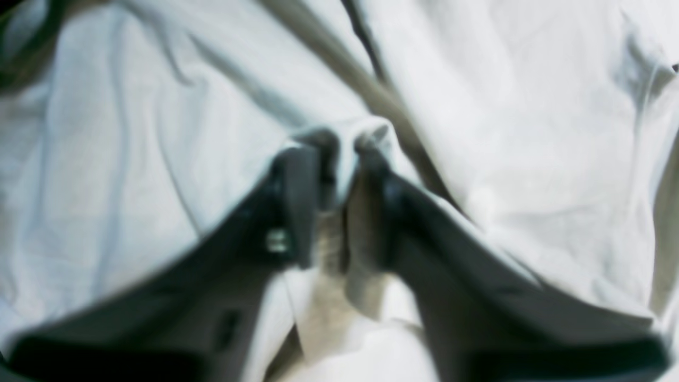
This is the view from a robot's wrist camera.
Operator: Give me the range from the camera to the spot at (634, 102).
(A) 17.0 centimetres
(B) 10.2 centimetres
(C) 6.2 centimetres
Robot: (A) 17.0 centimetres
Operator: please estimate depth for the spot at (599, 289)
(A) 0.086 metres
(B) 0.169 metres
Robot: (B) 0.169 metres
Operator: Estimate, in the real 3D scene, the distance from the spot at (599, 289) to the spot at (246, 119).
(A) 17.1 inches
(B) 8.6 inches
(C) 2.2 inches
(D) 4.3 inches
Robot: (B) 8.6 inches
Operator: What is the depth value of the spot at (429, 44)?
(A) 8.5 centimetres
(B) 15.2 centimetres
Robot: (B) 15.2 centimetres
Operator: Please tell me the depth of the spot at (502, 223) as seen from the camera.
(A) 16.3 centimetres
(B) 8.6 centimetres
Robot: (A) 16.3 centimetres
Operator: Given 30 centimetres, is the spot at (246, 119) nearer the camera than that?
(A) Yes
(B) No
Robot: (A) Yes
